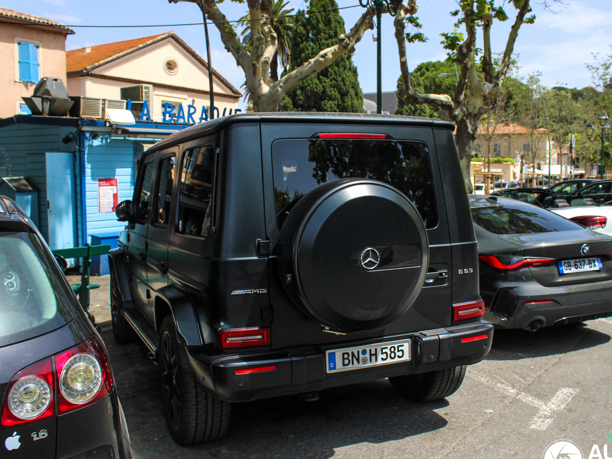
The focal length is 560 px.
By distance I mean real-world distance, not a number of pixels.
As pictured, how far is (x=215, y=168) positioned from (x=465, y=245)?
5.53ft

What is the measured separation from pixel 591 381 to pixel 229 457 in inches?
119

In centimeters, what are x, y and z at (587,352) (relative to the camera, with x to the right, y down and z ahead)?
(273, 119, 526)

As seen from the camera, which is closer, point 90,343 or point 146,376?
point 90,343

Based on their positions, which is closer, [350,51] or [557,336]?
[557,336]

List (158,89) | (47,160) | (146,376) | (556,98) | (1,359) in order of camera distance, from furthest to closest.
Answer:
1. (556,98)
2. (158,89)
3. (47,160)
4. (146,376)
5. (1,359)

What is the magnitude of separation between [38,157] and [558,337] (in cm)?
940

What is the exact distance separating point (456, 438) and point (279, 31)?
38.1 meters

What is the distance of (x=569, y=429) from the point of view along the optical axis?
11.9ft

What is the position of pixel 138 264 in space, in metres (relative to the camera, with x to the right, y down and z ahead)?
(-1.49, 0.31, 5.07)

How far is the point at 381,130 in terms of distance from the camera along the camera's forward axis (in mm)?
3454

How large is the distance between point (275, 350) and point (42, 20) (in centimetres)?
3109

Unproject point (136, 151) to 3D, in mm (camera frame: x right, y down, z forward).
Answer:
(-3349, -1555, 11270)

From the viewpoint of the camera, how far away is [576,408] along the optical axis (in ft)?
13.0

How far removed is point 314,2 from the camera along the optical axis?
15.6 meters

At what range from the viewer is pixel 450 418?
153 inches

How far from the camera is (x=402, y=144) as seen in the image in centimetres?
353

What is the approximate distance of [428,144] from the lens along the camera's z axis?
3597 millimetres

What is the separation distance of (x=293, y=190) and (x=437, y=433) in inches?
74.4

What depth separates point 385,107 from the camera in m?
71.1

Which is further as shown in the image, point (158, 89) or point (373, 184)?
point (158, 89)

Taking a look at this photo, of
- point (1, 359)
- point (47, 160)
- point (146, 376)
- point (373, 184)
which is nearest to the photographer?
point (1, 359)

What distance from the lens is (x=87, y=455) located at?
7.06 feet
